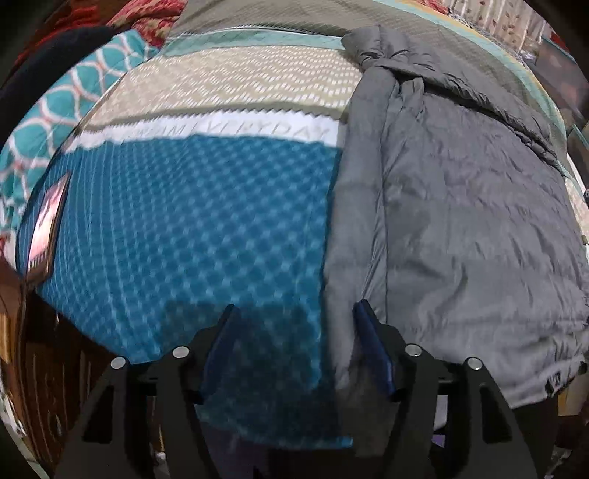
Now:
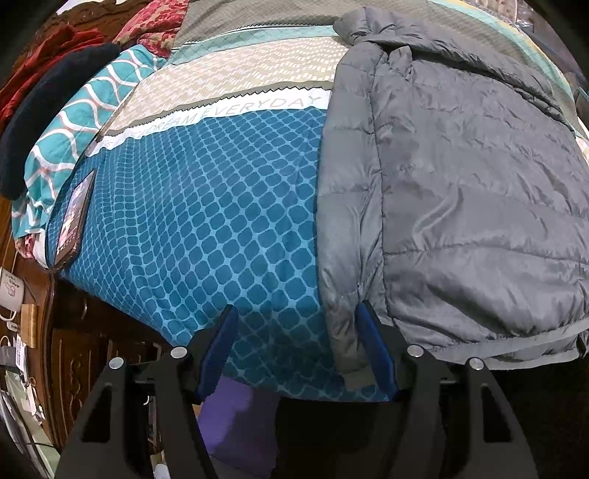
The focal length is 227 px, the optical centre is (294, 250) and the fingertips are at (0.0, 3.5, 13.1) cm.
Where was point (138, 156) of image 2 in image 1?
[117, 166]
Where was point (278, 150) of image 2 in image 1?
[280, 194]
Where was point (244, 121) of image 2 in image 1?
[241, 147]
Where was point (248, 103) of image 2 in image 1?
[246, 123]
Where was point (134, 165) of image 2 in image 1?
[112, 178]
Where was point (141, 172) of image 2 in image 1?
[121, 190]
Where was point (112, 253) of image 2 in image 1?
[88, 283]
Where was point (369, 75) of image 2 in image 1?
[382, 112]
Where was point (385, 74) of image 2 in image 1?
[397, 112]
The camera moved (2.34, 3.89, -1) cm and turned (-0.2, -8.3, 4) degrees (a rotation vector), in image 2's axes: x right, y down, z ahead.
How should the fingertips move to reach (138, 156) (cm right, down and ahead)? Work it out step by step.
Match in image 1: (117, 166)
Lens distortion: too large to triangulate
Depth by eye: about 22.2 cm
Right of the camera: about -20.1 cm
Down from the camera: about -12.1 cm
From the fingertips = (right, down, depth) - fingertips = (-20.1, -12.1, 22.2) - (0.0, 3.5, 13.1) = (-20.1, -15.6, 9.1) cm
Between the fingers? no
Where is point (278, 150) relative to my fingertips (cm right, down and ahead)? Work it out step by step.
Match in image 1: (280, 194)
Lens distortion: too large to triangulate
Depth by eye: about 16.0 cm
Right of the camera: about -1.2 cm
Down from the camera: about -7.6 cm
From the fingertips = (right, down, depth) - fingertips = (-1.2, -7.6, 16.0) - (0.0, 3.5, 13.1) = (-1.2, -11.1, 2.9) cm
Between the fingers? no
